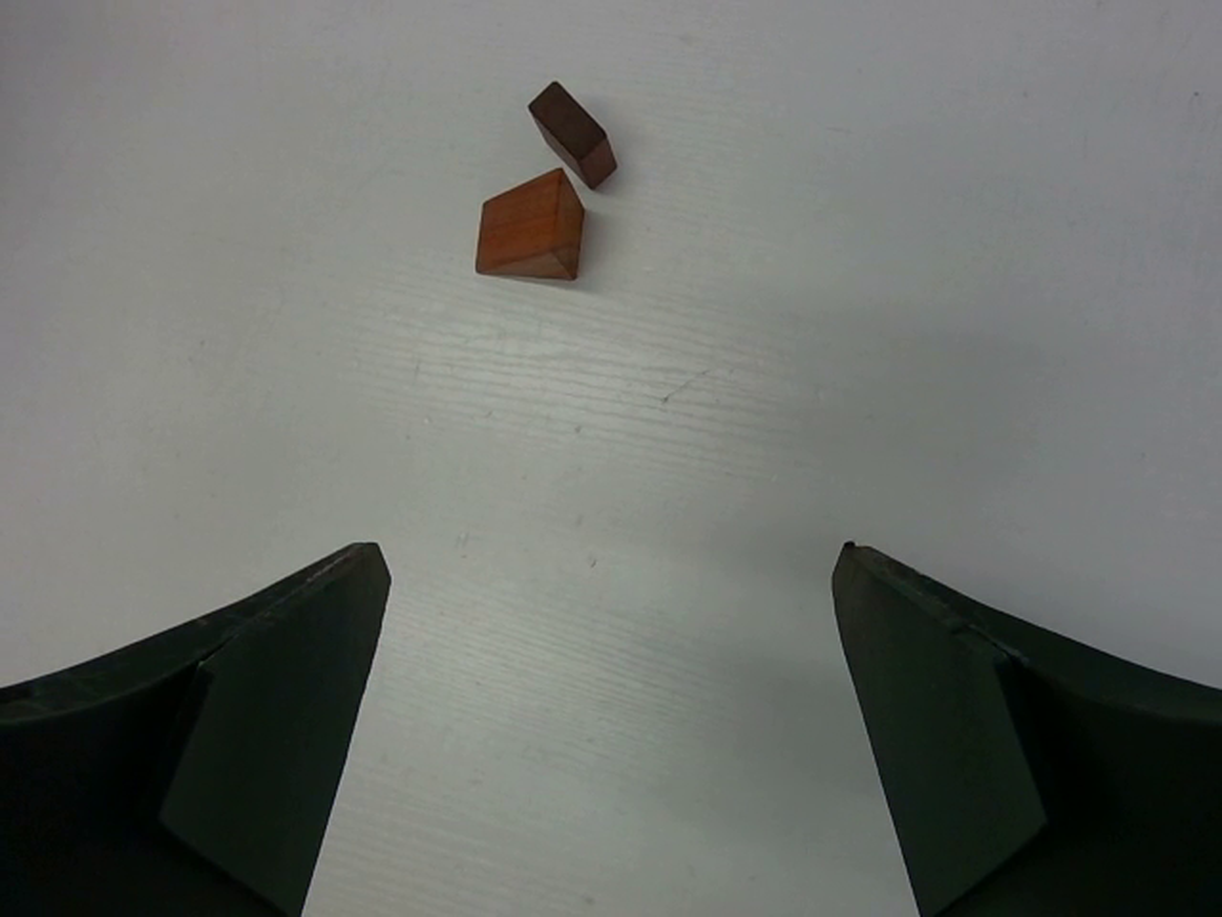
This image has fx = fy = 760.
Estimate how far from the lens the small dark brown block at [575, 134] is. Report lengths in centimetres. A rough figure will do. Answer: approximately 27 cm
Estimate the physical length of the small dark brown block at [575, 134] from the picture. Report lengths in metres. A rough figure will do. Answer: approximately 0.04 m
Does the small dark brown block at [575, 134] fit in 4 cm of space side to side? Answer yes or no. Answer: yes
